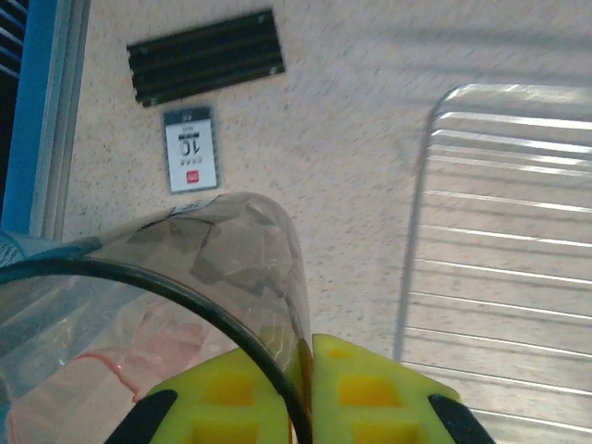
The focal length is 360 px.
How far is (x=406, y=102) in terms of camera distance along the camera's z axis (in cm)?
34.6

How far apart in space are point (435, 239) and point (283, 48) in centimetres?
23.9

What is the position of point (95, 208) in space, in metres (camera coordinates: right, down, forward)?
(-0.204, -0.013, 0.365)

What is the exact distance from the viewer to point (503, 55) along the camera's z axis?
1.121 feet

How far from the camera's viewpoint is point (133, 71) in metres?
0.354

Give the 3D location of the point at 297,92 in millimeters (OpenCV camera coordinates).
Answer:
(1, -127, 356)

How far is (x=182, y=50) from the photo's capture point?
1.148ft

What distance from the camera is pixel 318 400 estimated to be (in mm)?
61

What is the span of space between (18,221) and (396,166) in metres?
0.396

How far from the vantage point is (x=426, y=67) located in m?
0.347

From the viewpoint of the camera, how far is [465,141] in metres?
0.339

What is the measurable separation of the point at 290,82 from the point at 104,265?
331 mm

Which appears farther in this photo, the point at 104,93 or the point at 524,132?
the point at 104,93

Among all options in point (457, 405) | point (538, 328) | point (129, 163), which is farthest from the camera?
point (129, 163)

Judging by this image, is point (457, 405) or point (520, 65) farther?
point (520, 65)

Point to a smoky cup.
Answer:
[213, 240]

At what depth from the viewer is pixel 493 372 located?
0.323 metres

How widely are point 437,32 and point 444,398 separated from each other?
0.376 meters
